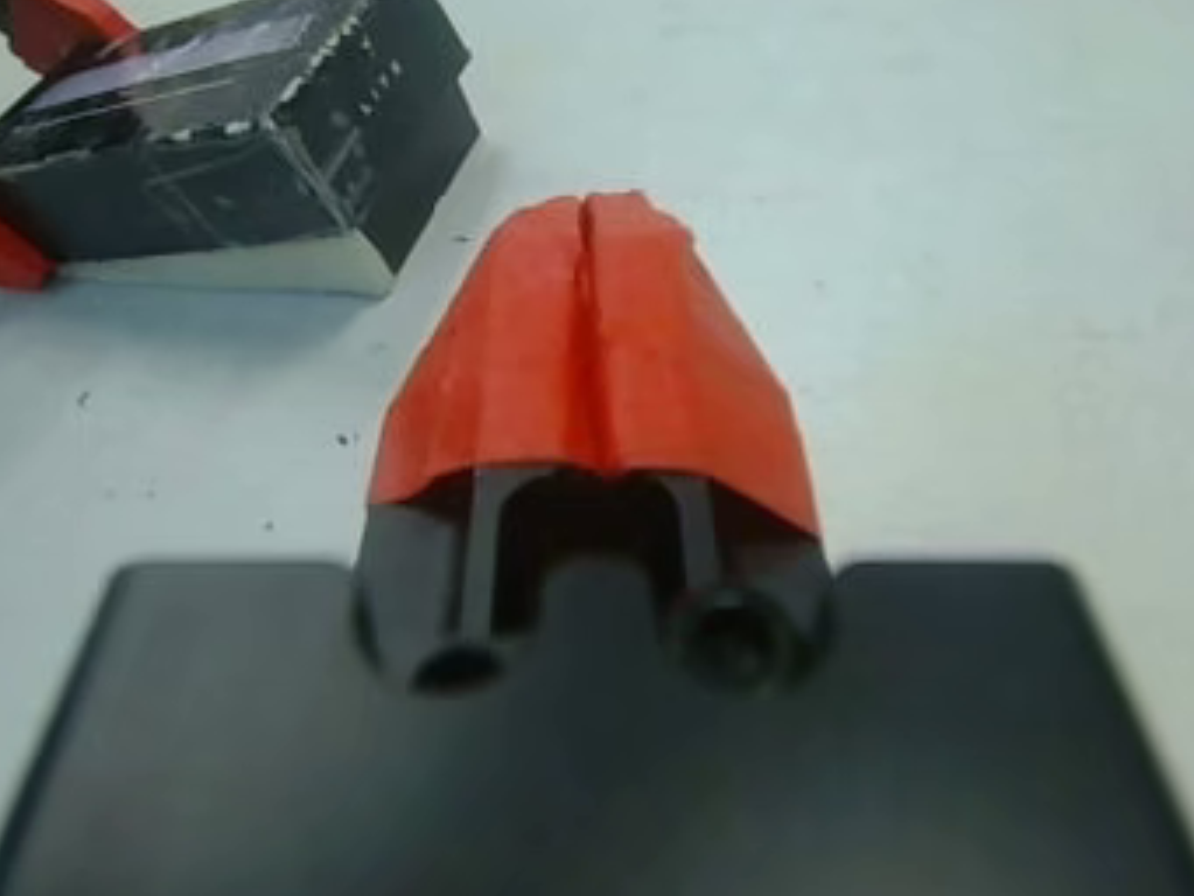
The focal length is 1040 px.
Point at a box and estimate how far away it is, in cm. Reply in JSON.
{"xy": [278, 138], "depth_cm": 17.9}
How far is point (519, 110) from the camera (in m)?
0.229
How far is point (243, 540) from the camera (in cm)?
16.8
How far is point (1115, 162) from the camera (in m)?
0.170
